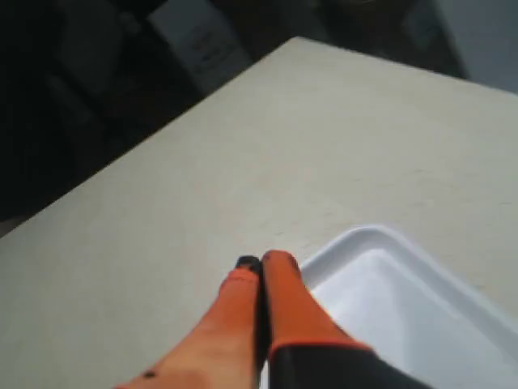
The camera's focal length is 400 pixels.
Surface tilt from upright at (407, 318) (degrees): 89 deg
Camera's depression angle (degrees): 39 deg
